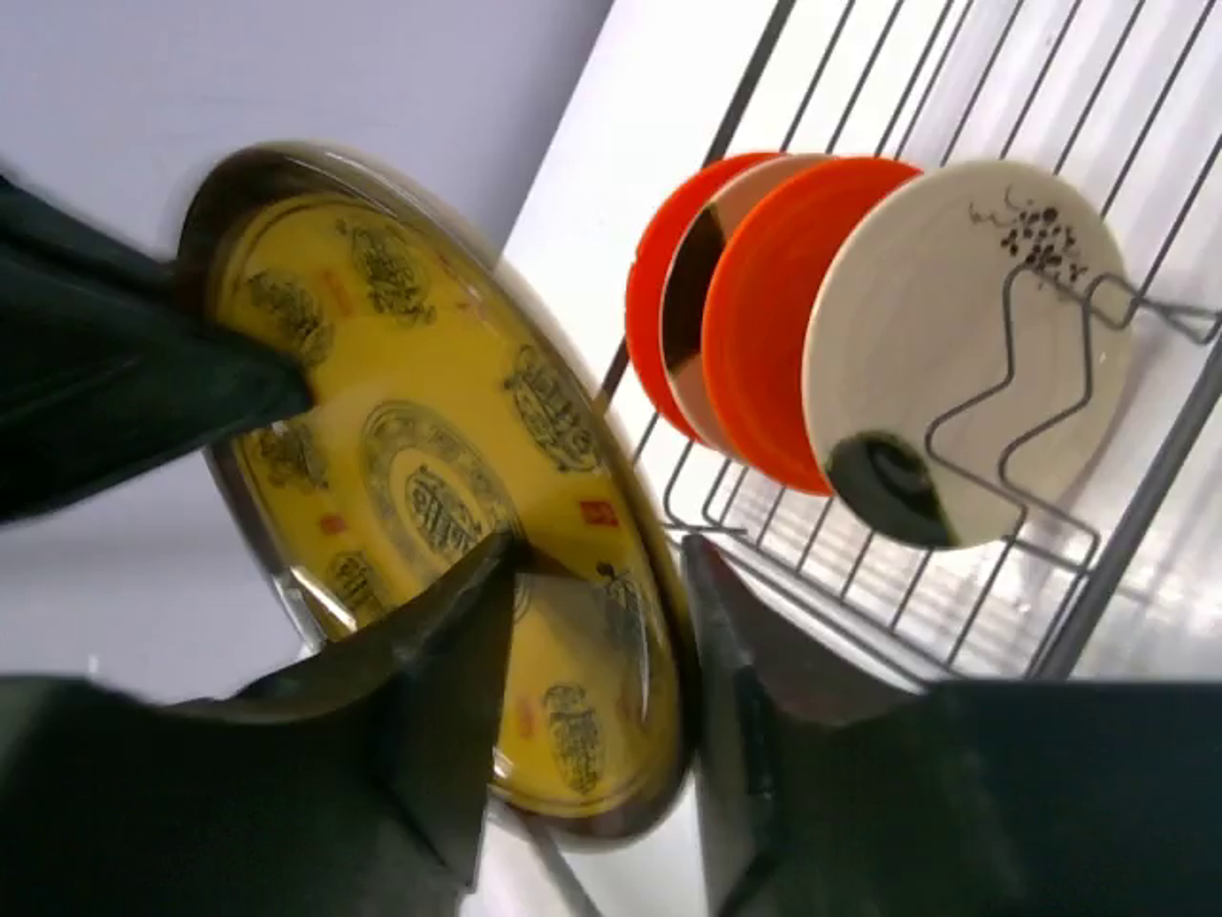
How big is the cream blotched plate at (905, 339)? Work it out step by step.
Actual span ~ 14.8 cm
Edges: (968, 163), (968, 545)
Span in pixels = 545 - 163 = 382 px
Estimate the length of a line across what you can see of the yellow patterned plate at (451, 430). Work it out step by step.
Actual span ~ 14.0 cm
Edges: (246, 151), (622, 834)
Span in pixels = sqrt((622 - 246)**2 + (834 - 151)**2) = 780 px
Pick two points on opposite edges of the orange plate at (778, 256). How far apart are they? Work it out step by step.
Actual span ~ 13.2 cm
Edges: (749, 463), (833, 161)
Span in pixels = sqrt((833 - 749)**2 + (463 - 161)**2) = 313 px
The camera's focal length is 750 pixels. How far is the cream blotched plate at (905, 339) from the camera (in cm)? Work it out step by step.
Depth = focal length * actual span / span in pixels = 750 * 14.8 / 382 = 29.1 cm
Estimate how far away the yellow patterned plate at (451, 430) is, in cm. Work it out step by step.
Depth = focal length * actual span / span in pixels = 750 * 14.0 / 780 = 13.5 cm
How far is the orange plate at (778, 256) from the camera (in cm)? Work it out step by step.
Depth = focal length * actual span / span in pixels = 750 * 13.2 / 313 = 31.6 cm
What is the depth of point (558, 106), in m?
0.812
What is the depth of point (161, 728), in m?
0.042
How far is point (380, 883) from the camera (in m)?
0.075
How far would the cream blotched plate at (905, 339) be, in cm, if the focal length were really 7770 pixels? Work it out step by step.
Depth = focal length * actual span / span in pixels = 7770 * 14.8 / 382 = 301.0 cm
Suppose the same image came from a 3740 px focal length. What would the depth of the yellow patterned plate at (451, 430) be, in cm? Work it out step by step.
Depth = focal length * actual span / span in pixels = 3740 * 14.0 / 780 = 67.1 cm
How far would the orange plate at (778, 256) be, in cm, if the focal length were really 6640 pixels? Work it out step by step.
Depth = focal length * actual span / span in pixels = 6640 * 13.2 / 313 = 280.0 cm
